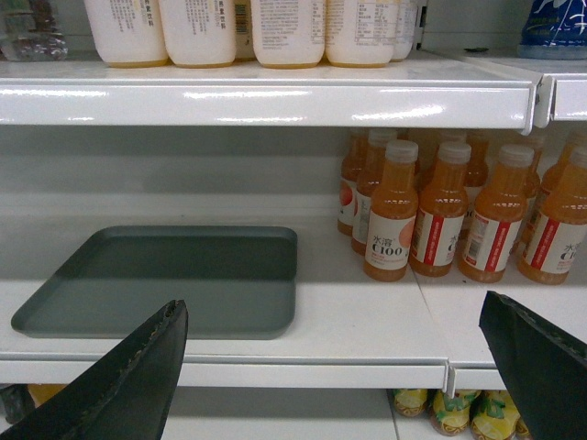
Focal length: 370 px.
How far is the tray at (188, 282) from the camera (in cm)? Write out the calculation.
Actual span ≈ 34.3 cm
Opposite edges: (45, 282), (294, 282)
Apparent span = 294 - 45 = 249 px
Depth = focal length * actual span / apparent span = 370 * 34.3 / 249 = 51.0 cm
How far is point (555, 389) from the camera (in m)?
0.08
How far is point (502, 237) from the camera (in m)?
0.49
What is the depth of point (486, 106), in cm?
27.2
